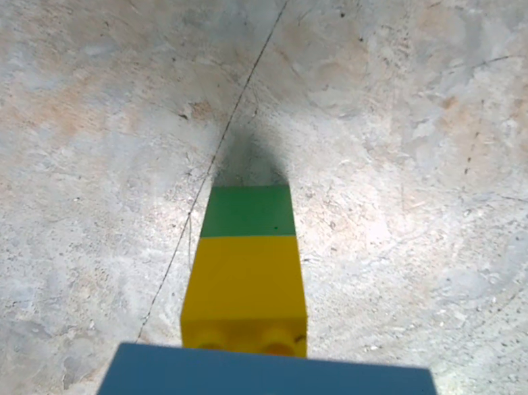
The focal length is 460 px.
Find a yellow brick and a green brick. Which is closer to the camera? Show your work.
Yellow brick: pixel (243, 303), depth ≈ 11.9 cm
Green brick: pixel (243, 210), depth ≈ 16.3 cm
Depths: 11.9 < 16.3
Closer: yellow brick
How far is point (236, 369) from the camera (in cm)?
8.6
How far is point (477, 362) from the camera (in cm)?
21.3
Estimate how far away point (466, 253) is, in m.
0.192
